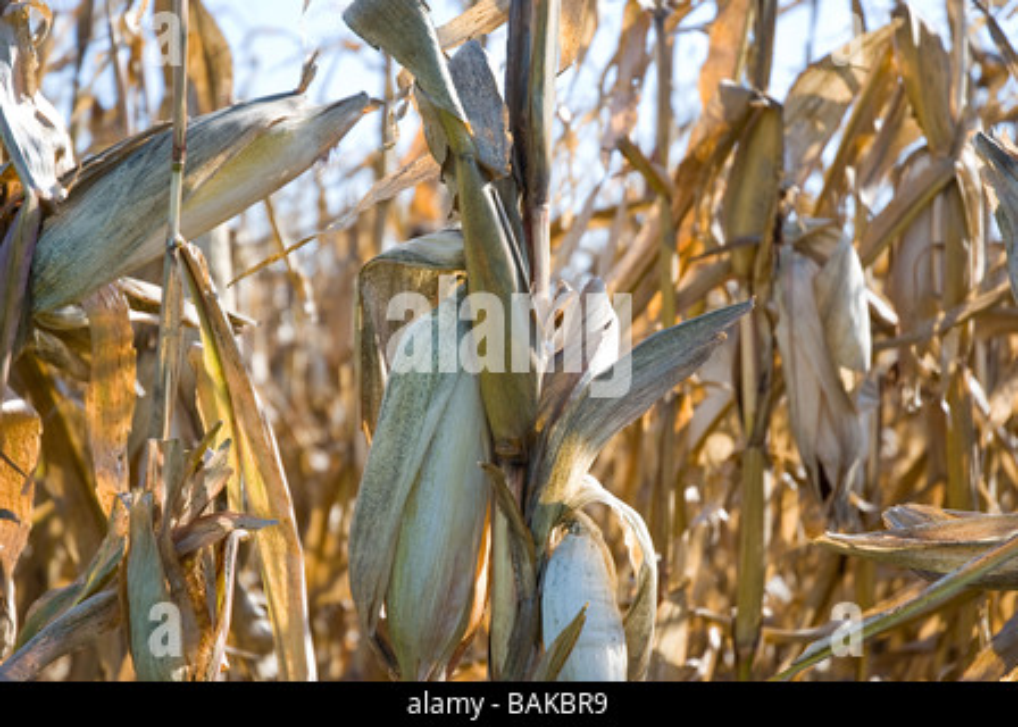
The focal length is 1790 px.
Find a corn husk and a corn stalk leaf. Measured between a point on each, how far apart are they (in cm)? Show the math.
Corn husk: at (423, 505), depth ≈ 106.0 cm
Corn stalk leaf: at (255, 478), depth ≈ 118.4 cm
Gap in the image plane ≈ 11.8 cm
Depth gap = 118.4 - 106.0 = 12.4 cm
Total distance = sqrt(gap in the image plane^2 + depth gap^2) = sqrt(11.8^2 + 12.4^2) = 17.1 cm
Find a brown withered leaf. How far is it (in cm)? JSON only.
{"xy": [110, 391], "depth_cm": 123.4}
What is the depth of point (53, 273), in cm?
114.9
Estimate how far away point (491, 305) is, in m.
1.035
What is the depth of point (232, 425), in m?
1.183
